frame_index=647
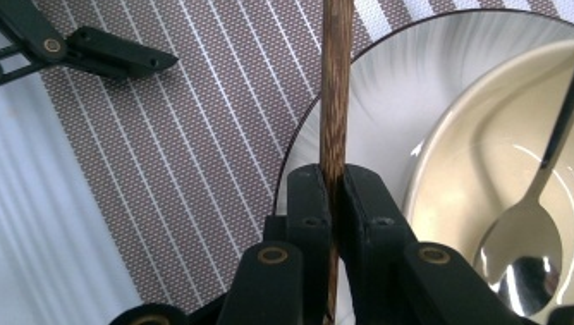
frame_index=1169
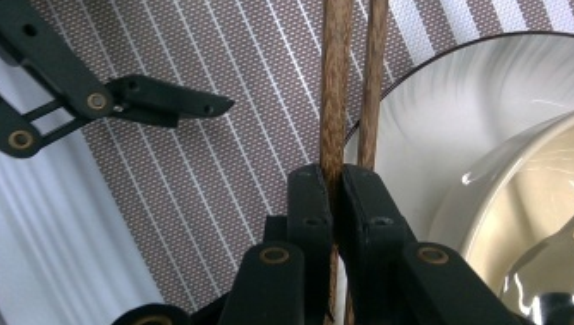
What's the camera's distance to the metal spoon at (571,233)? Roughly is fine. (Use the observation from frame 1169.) 136 millimetres
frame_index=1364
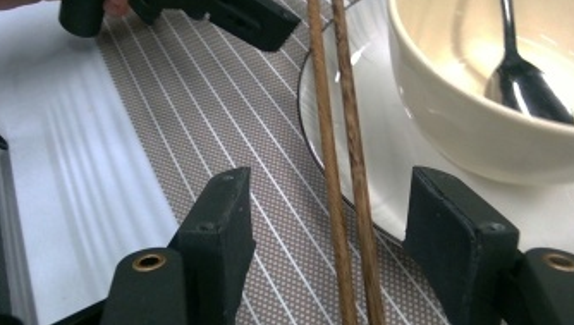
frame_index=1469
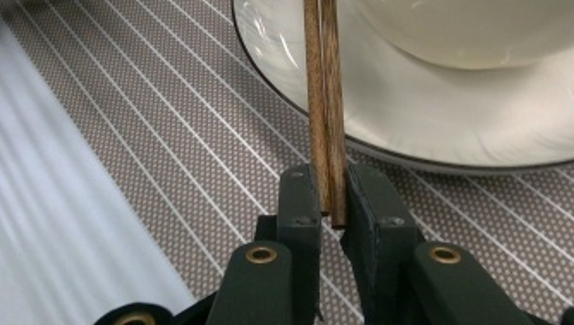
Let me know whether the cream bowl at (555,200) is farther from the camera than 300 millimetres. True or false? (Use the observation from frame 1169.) false
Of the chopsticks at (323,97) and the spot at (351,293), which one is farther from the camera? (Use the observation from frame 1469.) the spot at (351,293)
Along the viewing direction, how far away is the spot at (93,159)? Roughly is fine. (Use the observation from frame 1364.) 212 millimetres
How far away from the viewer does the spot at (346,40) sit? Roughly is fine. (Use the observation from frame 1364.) 185 millimetres
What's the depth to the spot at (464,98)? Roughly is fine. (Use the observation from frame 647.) 104 millimetres
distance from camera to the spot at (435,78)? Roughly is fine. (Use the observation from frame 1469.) 150 millimetres
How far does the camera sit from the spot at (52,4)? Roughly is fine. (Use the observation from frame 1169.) 172 millimetres
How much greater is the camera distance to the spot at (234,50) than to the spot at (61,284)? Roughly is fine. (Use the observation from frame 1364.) 73 millimetres
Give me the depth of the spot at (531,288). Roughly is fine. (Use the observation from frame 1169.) 138 millimetres
